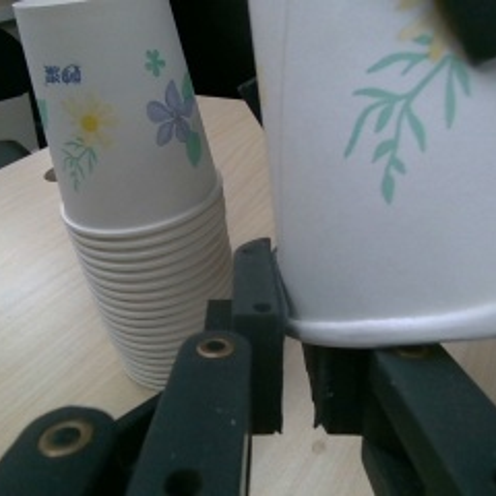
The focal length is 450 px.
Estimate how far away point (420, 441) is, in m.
0.055
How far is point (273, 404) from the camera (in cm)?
7.8
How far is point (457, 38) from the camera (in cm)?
6.9
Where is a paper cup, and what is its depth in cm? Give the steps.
Pixel: (455, 236)
Edge pixels: (444, 42), (475, 336)
Size in the image = √((475 − 444)² + (336 − 42)²) = 296 px
Physical size ≈ 4.6 cm
Depth = focal length × physical size / size in the image = 450 × 4.6 / 296 = 7.0 cm
